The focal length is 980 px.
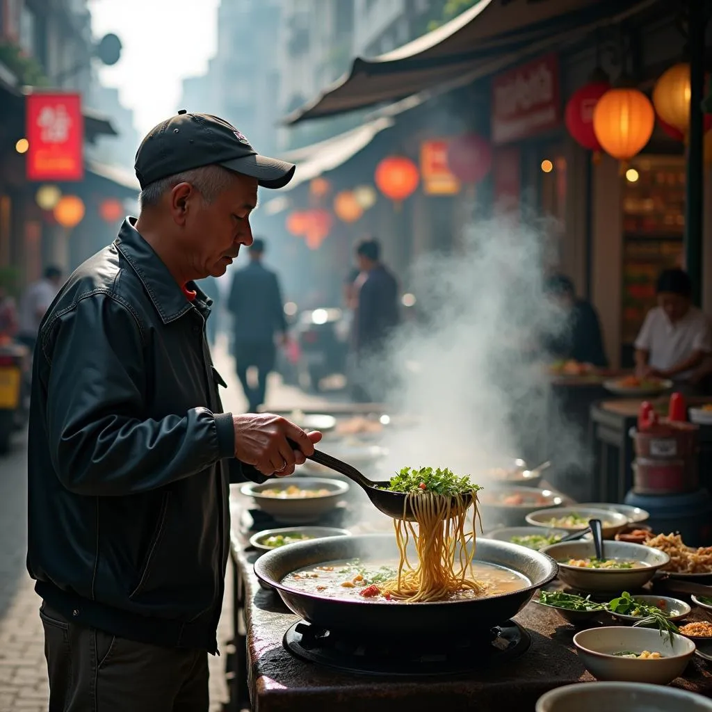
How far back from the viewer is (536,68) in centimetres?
1138

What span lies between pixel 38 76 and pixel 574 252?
13075 millimetres

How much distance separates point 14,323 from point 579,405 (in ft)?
29.4

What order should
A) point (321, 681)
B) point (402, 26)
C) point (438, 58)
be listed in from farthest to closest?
point (402, 26) → point (438, 58) → point (321, 681)

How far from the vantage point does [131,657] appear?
253 centimetres

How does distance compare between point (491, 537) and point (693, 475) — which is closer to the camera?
point (491, 537)

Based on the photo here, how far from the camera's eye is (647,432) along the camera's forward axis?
4.71 metres

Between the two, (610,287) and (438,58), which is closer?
(438,58)

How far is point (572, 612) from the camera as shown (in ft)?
9.14

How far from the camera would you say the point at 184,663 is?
268cm

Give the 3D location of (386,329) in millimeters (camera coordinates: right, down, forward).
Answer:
(393, -331, 12469)

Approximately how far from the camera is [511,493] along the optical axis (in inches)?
181

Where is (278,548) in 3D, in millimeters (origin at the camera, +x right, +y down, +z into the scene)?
(-235, 583, 2979)

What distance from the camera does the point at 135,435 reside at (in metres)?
2.31

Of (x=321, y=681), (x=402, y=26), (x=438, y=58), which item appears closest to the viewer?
(x=321, y=681)

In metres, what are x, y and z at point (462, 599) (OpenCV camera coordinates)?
(0.28, 0.64, 2.60)

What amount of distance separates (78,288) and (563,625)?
163cm

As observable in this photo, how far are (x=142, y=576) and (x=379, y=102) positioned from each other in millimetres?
9416

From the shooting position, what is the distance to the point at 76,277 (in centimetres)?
253

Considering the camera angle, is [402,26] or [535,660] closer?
[535,660]

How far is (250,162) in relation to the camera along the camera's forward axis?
257 cm

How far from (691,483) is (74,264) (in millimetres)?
30763

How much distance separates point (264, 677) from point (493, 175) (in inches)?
501
